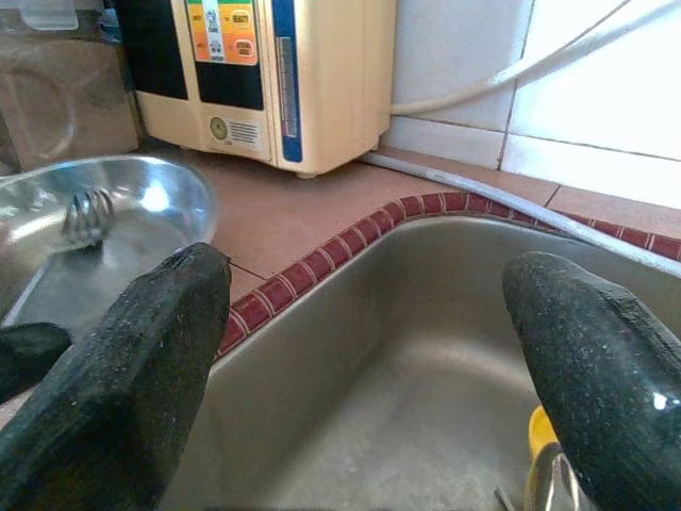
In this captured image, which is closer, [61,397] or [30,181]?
[61,397]

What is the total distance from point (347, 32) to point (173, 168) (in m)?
0.165

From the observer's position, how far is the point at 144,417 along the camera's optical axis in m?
0.060

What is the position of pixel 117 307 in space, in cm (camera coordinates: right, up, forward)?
(-3.6, -0.9, 6.9)

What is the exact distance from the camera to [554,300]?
0.257 feet

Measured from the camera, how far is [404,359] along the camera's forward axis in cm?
37.9

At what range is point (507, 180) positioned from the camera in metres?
0.389

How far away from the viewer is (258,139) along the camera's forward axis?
34.5 centimetres

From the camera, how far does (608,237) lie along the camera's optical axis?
0.965ft

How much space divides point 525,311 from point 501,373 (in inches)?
12.49

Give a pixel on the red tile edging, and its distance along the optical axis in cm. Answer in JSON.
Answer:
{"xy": [351, 240], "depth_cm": 30.0}

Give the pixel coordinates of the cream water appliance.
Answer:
(287, 76)

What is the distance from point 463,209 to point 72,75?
1.144ft

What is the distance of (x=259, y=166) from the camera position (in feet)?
1.351

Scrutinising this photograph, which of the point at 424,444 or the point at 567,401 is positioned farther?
the point at 424,444

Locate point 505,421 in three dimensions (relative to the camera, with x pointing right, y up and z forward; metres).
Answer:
(0.139, -0.142, 0.347)

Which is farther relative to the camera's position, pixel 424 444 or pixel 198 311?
pixel 424 444

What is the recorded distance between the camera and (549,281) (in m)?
0.083

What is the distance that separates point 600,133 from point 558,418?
35.4 cm
